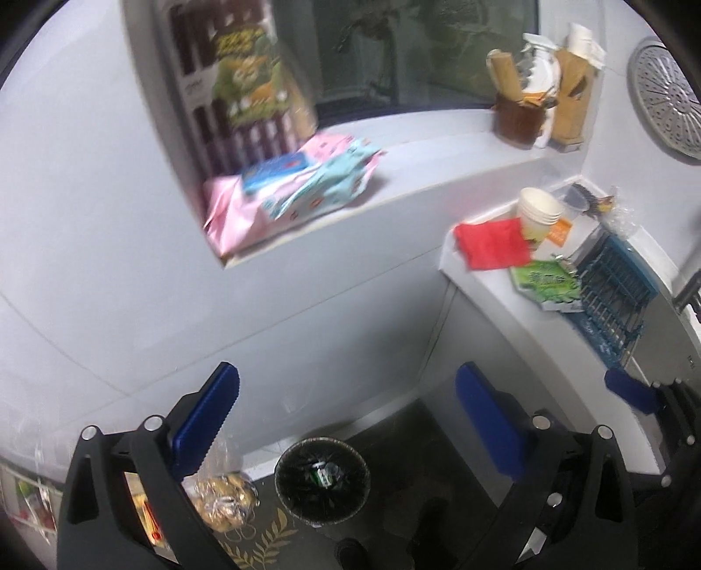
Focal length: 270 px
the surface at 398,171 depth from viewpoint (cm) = 31.9
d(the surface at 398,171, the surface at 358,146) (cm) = 9.6
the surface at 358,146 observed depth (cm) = 24.0
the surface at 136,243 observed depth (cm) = 17.1
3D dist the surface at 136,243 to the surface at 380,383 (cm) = 71.8
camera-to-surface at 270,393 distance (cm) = 47.2
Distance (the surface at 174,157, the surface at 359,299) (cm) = 29.9
